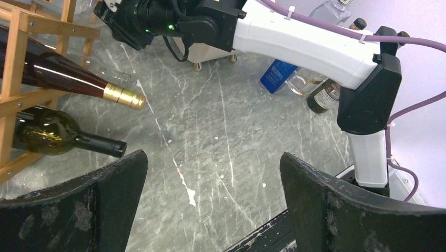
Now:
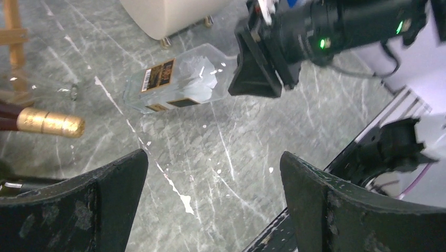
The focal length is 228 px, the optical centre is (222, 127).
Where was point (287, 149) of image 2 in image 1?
[279, 172]
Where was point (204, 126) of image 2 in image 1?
[216, 137]
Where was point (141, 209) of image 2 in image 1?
[153, 192]
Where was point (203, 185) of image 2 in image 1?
[207, 185]
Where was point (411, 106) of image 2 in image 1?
hidden
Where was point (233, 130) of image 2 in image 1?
[238, 147]
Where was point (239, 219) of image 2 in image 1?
[232, 220]
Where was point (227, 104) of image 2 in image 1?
[237, 124]
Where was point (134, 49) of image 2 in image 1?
[171, 66]
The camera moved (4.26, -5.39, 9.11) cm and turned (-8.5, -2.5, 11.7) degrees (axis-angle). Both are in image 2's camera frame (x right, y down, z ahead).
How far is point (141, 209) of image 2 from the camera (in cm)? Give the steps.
Same point in image 1: (153, 192)
Lens distortion: small
With the camera's turn undone = (153, 192) rotated by (8.5, 2.5, -11.7) degrees = (176, 167)
Shift in y = 167 - 209 = -42 px
Pixels from centre = 167 - 127 = 40 px
Depth = (focal length * move down - pixels from centre * move ahead) / shift = (228 * (-5.39) - 40 * 9.11) / (-42) = (-1228.92 - 364.4) / (-42) = -1593.32 / (-42) = 37.9 cm
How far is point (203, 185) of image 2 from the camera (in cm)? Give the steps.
Same point in image 1: (207, 185)
Lens distortion: small
With the camera's turn undone = (207, 185) rotated by (8.5, 2.5, -11.7) degrees = (226, 151)
Shift in y = 151 - 185 = -34 px
Pixels from centre = 151 - 127 = 24 px
Depth = (focal length * move down - pixels from centre * move ahead) / shift = (228 * (-5.39) - 24 * 9.11) / (-34) = (-1228.92 - 218.64) / (-34) = -1447.56 / (-34) = 42.6 cm
